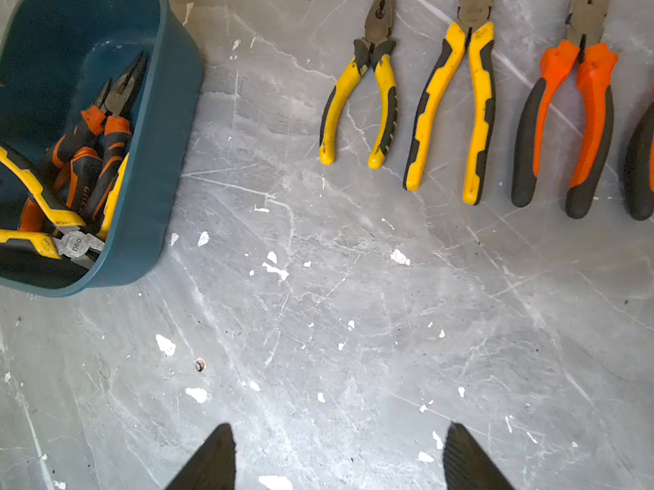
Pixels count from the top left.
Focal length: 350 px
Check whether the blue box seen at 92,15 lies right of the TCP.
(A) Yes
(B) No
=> (B)
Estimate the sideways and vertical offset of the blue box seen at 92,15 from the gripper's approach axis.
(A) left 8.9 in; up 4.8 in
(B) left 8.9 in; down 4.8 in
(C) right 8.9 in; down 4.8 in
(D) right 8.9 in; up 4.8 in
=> (A)
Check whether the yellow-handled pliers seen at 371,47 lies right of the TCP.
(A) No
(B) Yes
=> (B)
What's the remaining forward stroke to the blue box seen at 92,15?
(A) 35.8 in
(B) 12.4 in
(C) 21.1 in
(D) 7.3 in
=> (B)
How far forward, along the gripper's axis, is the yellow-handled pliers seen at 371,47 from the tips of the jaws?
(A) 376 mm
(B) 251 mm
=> (B)
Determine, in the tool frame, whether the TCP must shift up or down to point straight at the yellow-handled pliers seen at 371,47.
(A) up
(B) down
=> (A)
